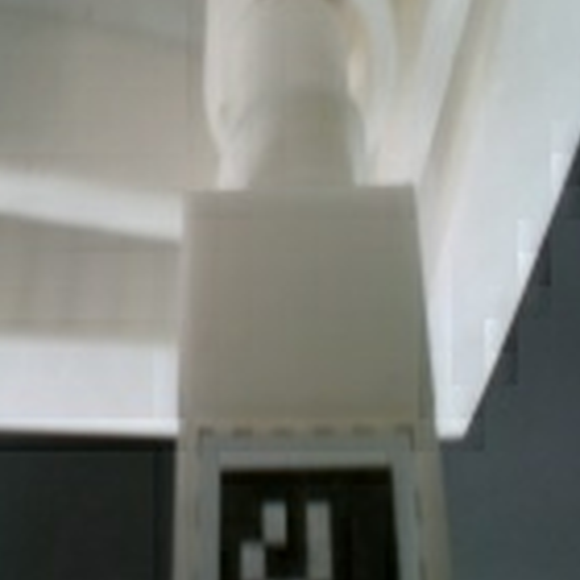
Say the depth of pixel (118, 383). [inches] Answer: 5.9
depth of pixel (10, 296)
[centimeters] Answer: 14.7
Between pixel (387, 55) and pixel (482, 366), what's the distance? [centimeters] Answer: 7.4
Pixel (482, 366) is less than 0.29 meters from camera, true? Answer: Yes.
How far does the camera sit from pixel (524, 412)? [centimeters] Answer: 22.0
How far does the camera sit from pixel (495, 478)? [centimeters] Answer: 23.9
